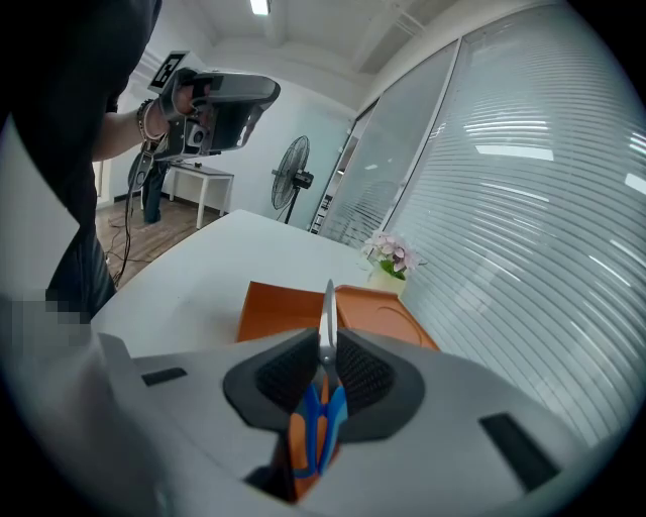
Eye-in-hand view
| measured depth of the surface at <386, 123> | 2.9 ft |
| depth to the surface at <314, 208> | 8.1 ft |
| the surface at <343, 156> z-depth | 7.1 ft |
